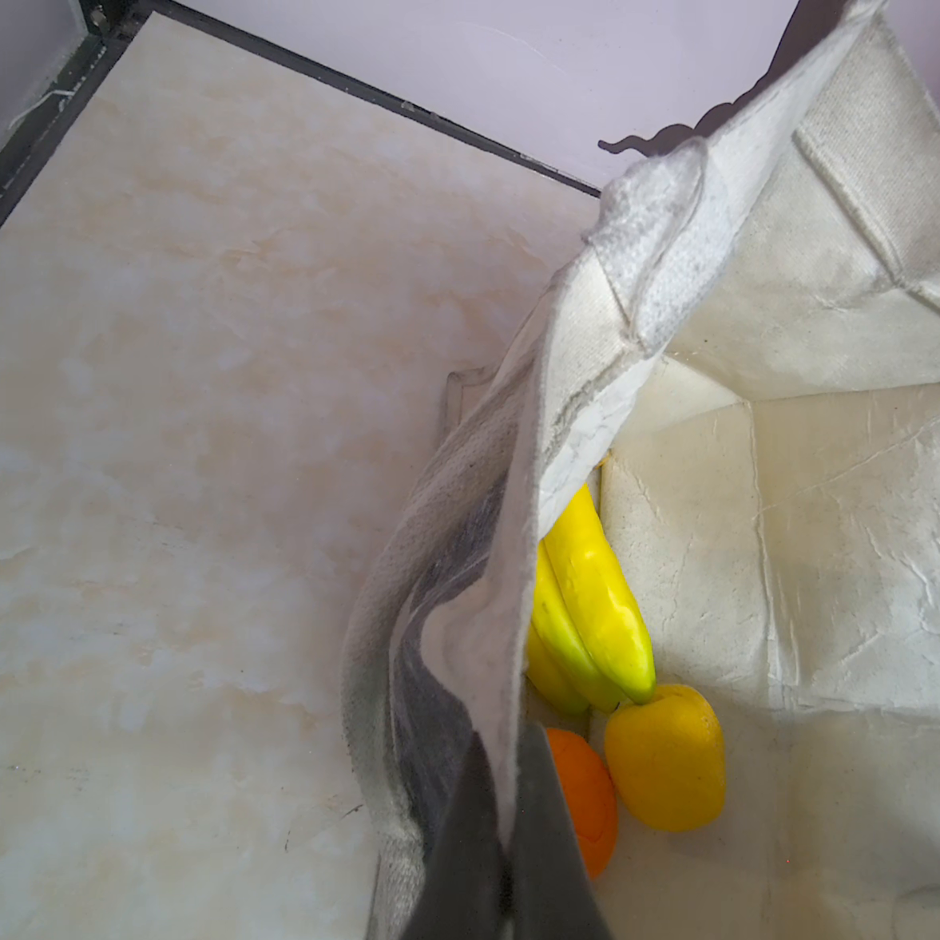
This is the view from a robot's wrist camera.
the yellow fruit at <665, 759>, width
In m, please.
0.061
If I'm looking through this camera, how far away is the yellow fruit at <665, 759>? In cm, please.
27.4
